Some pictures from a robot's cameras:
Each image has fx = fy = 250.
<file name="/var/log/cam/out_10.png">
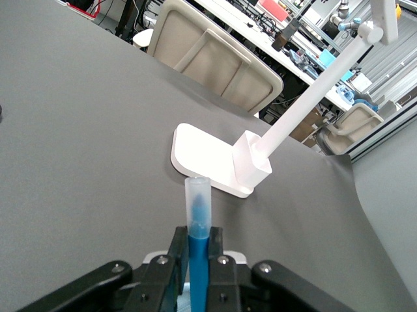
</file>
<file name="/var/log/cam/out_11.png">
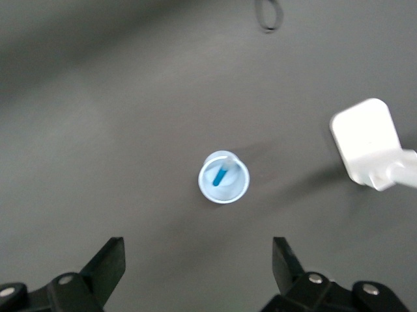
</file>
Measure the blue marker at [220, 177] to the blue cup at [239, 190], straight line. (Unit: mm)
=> 61mm.
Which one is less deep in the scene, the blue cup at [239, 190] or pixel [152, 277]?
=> The blue cup at [239, 190].
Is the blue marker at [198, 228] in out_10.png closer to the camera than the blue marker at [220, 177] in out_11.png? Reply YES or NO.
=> YES.
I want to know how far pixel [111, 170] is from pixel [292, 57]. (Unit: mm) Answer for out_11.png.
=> 455mm.
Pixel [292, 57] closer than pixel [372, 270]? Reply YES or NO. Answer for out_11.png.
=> YES.
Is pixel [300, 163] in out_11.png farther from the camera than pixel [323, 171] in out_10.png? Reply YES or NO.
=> NO.
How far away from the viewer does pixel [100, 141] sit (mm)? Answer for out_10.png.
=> 360mm.
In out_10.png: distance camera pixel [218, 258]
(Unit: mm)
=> 121mm.
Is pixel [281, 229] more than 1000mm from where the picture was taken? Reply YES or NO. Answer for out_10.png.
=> NO.
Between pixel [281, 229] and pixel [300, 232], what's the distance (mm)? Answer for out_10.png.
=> 60mm.
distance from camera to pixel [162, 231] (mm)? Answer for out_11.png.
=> 581mm.
